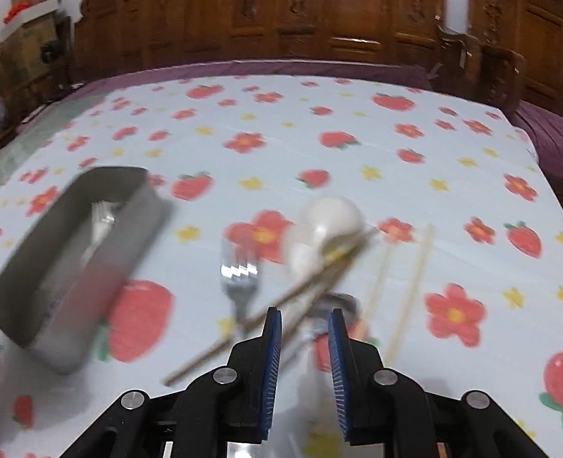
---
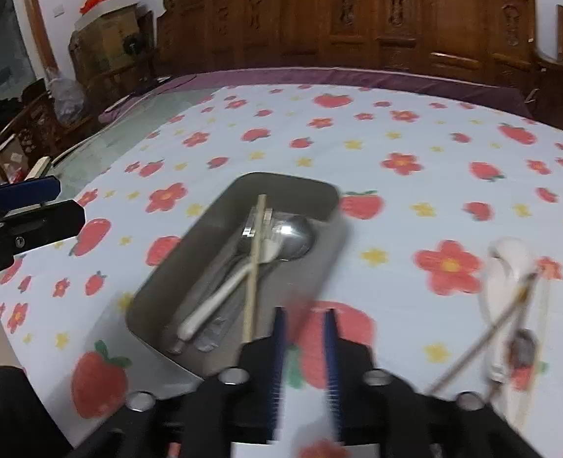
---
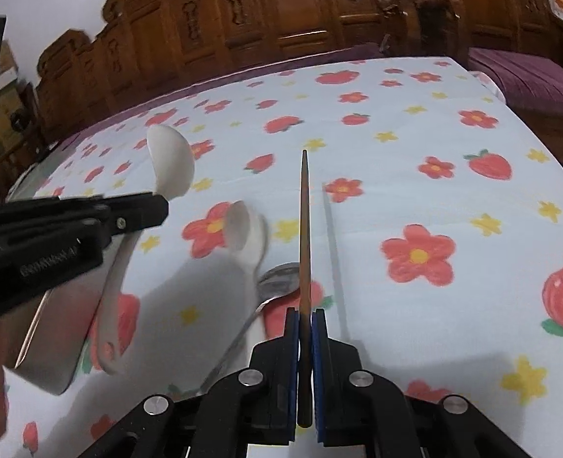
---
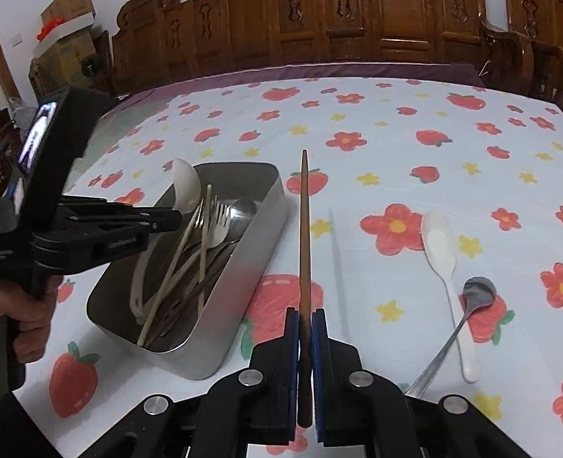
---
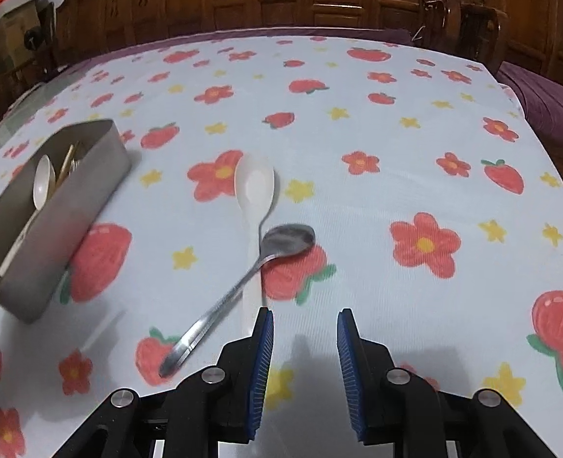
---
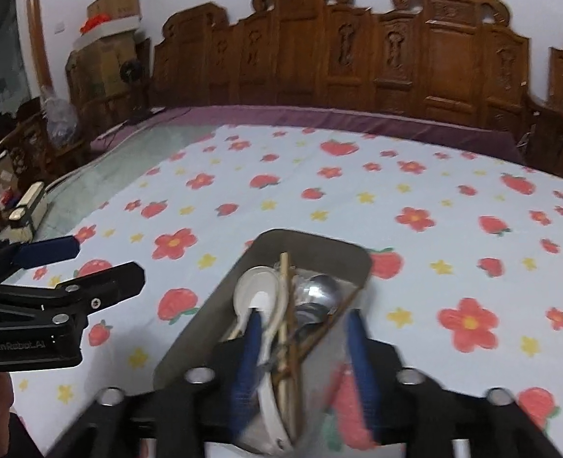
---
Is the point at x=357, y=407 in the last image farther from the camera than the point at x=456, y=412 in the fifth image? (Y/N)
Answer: Y
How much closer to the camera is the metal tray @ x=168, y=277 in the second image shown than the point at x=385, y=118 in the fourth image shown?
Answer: 18.2 centimetres
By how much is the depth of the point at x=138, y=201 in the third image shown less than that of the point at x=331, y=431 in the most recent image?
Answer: 4.3 centimetres
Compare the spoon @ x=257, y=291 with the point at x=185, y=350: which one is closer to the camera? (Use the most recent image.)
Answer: The point at x=185, y=350
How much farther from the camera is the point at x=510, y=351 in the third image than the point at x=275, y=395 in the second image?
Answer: 5.8 centimetres
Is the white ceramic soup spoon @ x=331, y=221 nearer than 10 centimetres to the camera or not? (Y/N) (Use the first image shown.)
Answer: N
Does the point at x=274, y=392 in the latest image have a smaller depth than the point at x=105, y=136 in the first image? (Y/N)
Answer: Y
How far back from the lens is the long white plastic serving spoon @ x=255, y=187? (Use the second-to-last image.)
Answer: Roughly 23.7 centimetres
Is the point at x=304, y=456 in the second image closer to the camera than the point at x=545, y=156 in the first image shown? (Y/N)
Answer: Y
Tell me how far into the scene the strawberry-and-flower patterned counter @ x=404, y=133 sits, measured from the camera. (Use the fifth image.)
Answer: Roughly 29.2 centimetres
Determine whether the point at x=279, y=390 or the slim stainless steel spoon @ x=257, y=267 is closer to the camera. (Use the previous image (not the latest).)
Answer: The point at x=279, y=390
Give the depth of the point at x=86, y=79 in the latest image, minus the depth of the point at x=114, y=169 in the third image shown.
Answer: 102.3 centimetres
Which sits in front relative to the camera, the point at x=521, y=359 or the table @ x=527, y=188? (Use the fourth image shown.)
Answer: The point at x=521, y=359
